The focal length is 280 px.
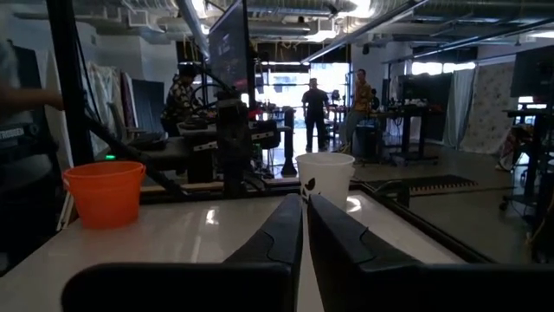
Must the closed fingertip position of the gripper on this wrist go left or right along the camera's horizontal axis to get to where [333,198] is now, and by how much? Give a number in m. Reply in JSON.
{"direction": "right", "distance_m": 0.117}

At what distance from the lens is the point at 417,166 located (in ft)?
14.716

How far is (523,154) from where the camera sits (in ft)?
13.678

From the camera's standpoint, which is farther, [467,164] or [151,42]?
[151,42]

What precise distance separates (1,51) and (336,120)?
4589 mm

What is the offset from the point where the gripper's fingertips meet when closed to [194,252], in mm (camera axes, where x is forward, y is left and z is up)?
(384, 160, -148)

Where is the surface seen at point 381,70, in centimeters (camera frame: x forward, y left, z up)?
(576.0, -208.6, 178.1)

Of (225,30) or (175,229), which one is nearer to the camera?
(175,229)

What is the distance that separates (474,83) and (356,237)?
660.9 cm

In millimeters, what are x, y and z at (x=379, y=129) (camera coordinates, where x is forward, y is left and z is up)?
(4845, -1721, 481)

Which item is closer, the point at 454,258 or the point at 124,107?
the point at 454,258

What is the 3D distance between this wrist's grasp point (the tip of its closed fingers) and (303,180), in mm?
576

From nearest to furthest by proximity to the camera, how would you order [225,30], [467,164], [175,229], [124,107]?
[175,229], [225,30], [124,107], [467,164]

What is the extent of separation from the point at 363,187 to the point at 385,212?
0.154 metres

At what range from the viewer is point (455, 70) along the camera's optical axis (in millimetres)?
5479

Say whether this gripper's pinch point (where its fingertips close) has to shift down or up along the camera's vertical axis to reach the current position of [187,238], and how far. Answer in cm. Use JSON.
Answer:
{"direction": "down", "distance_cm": 13.7}

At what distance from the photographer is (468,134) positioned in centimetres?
552.7

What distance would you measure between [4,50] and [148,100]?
223.5 cm

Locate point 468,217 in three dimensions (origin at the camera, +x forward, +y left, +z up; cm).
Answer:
(260.9, -176.7, -56.3)

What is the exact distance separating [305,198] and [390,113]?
4.365m

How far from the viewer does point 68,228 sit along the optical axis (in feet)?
1.876

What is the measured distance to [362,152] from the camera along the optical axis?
501.0cm

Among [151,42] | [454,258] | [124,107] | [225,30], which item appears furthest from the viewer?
[151,42]

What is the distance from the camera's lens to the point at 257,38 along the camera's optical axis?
5.418 meters

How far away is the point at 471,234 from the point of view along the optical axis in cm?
228.2

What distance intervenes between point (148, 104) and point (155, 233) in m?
4.706

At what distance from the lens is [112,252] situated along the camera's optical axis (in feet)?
1.603
